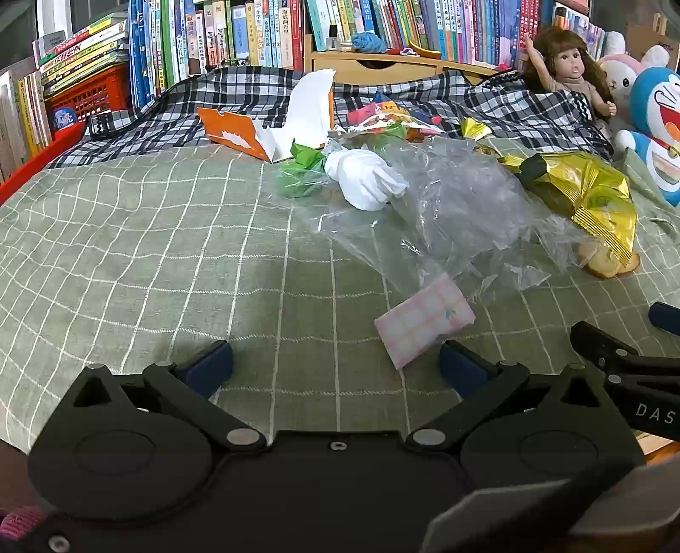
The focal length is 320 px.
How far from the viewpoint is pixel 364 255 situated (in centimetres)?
20.1

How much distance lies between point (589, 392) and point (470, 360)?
0.054 meters

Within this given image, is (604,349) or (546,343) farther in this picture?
(546,343)

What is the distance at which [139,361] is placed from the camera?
0.458 feet

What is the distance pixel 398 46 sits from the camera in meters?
0.511

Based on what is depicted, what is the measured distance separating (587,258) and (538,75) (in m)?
0.470

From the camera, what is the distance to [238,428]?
0.061 m

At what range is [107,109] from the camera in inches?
17.81

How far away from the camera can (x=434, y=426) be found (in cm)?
6.1

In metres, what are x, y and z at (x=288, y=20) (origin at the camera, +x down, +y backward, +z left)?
(-0.451, -0.442, 0.090)

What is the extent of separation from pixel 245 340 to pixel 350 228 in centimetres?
10.8

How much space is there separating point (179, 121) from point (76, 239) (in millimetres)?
318

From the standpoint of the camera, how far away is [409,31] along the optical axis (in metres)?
0.498

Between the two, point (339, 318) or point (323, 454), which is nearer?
point (323, 454)

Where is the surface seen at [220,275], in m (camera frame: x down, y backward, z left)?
(0.004, -0.187, 0.073)

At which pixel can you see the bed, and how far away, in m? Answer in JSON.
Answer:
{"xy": [128, 255], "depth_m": 0.199}

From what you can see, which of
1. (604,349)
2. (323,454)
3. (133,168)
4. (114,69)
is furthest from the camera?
(114,69)

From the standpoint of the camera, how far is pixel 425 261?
19.6 centimetres
